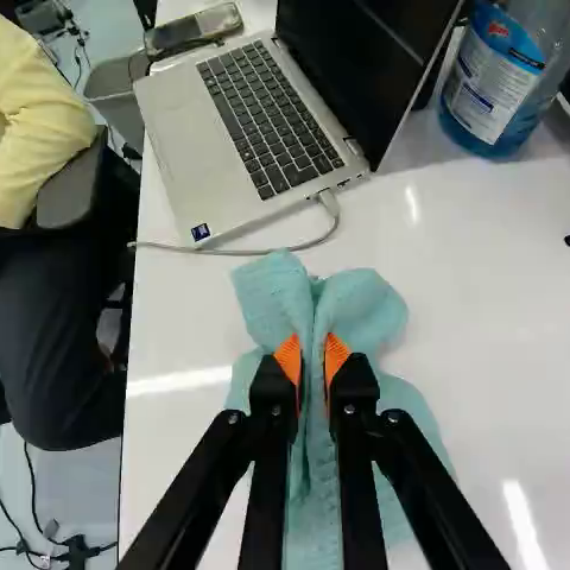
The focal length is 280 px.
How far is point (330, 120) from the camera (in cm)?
34.7
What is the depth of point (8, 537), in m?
0.92
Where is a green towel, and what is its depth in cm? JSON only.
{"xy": [366, 308], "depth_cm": 22.5}
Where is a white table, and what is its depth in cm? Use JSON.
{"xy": [537, 344], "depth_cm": 24.7}
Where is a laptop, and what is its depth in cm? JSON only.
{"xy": [183, 139], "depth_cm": 35.9}
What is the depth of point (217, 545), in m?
0.21
